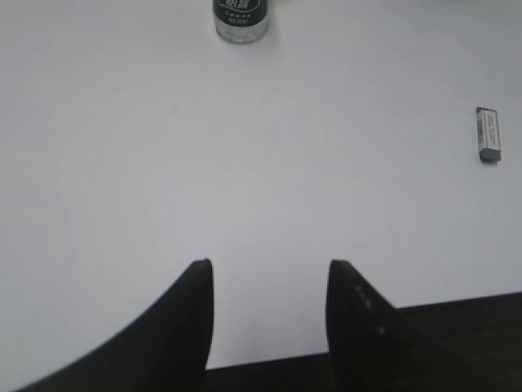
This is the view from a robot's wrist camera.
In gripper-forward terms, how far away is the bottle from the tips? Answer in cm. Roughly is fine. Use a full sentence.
The gripper's remaining advance to be level with the bottle is 33 centimetres.

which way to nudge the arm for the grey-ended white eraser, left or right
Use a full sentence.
In the photo, the grey-ended white eraser is found to the right of the gripper.

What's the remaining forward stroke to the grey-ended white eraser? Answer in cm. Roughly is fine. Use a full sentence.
In the pointing direction, the distance still to close between the jaws and the grey-ended white eraser is 29 centimetres.

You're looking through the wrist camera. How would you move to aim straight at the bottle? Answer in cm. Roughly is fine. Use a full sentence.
Pointing the fingers straight at the bottle calls for a shift of 2 centimetres left and 8 centimetres up.

